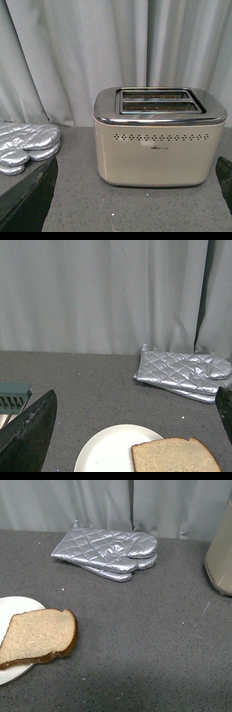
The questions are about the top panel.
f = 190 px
The Euclidean distance from the gripper fingertips to the toaster at (160, 138) is 25.0 cm.
